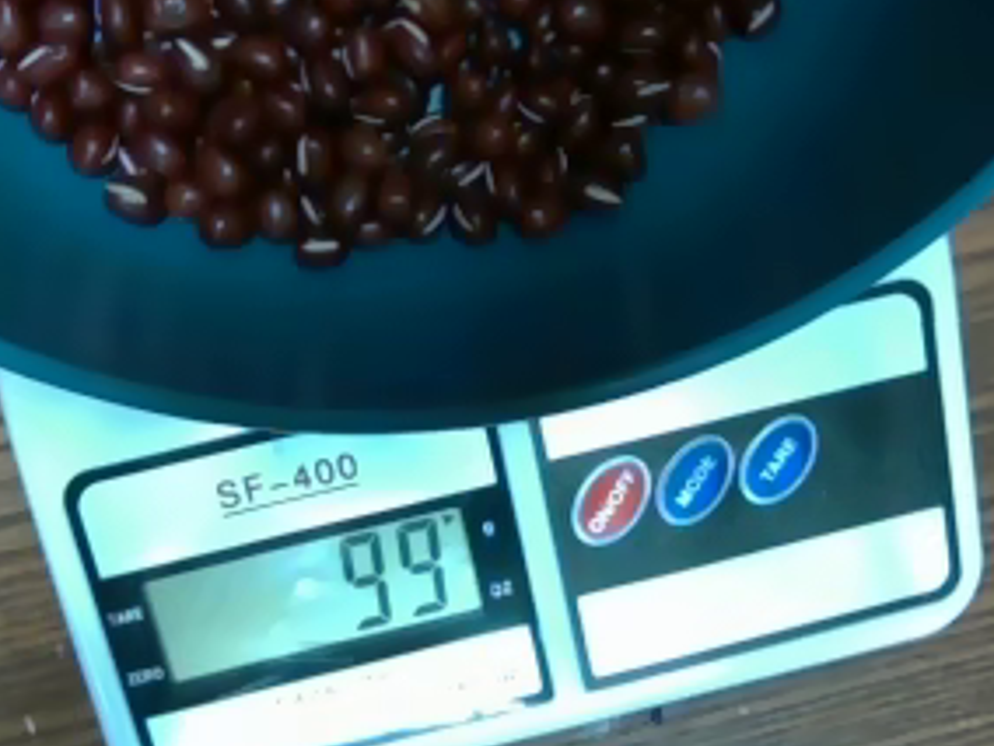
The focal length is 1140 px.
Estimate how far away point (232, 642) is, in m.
0.186
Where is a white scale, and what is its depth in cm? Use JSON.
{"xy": [369, 604], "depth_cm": 18.7}
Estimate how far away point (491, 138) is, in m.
0.150
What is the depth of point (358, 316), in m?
0.141
